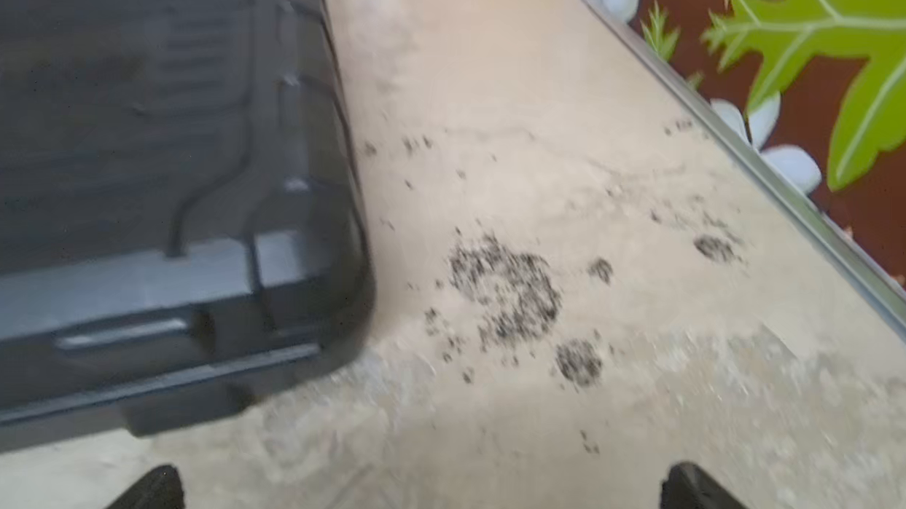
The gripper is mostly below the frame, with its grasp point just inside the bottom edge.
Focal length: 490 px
Horizontally, the large black tool case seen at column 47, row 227 is offset from the gripper to the left.
In the camera picture, the vertical way to aim at the large black tool case is up.
